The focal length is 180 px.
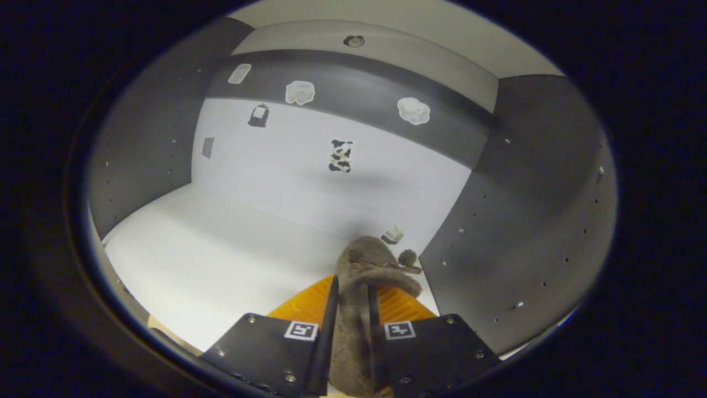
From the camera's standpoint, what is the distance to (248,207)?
10.64 inches

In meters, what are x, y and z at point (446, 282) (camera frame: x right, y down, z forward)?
(0.136, 0.133, 0.214)

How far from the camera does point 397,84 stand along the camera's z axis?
189mm

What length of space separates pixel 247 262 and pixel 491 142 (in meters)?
0.401

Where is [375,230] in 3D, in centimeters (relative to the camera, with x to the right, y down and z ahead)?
(3.5, 5.2, 29.3)

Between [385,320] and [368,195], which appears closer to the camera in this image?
[385,320]

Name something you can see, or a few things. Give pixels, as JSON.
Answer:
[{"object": "brown shoe", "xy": [370, 265]}]

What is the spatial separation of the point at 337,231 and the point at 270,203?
4.90 inches

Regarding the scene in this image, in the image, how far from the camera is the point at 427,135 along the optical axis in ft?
0.730

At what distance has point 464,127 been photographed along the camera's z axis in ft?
0.695

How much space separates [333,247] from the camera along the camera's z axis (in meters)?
0.272

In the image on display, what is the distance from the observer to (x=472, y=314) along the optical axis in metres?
0.135

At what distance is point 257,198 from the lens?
264 mm

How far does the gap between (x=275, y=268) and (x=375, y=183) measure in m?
0.192

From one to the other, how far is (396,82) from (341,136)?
0.404ft

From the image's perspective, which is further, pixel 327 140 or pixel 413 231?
pixel 413 231

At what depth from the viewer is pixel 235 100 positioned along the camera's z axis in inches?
7.09

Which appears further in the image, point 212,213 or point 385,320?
point 212,213
